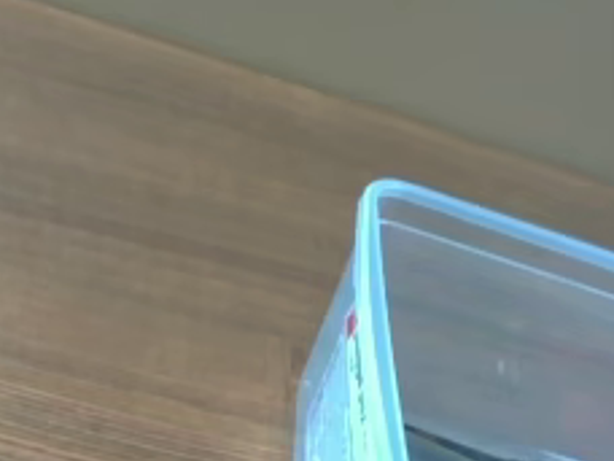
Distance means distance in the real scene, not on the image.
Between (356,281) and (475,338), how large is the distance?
0.332 ft

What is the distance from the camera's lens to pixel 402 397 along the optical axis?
38.1 cm

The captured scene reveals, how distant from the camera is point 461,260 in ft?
1.125

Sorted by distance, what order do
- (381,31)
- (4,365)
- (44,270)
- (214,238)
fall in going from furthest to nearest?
(381,31), (214,238), (44,270), (4,365)

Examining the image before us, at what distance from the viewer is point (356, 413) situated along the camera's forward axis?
250 mm

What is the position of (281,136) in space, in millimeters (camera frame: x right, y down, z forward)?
(-18, -61, 557)

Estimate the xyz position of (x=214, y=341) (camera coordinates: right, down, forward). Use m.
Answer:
(-0.041, 0.047, 0.379)

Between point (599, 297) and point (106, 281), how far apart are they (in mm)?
204

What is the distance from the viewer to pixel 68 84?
1.663ft

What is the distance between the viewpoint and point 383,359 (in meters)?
0.245

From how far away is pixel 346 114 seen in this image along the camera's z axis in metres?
0.620

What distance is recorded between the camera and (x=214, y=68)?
0.603 metres

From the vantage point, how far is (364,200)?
0.313 m

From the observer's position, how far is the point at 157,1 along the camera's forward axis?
595 mm

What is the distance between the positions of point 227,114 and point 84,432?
0.927 ft

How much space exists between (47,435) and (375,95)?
1.336 feet

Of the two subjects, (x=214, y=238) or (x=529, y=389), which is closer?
(x=529, y=389)

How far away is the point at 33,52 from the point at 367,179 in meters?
0.222

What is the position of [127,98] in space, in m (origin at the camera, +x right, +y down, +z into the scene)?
(-0.110, -0.080, 0.522)

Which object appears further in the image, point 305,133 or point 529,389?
point 305,133

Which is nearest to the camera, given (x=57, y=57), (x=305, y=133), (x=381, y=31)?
(x=57, y=57)

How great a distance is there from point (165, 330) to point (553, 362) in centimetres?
16.0
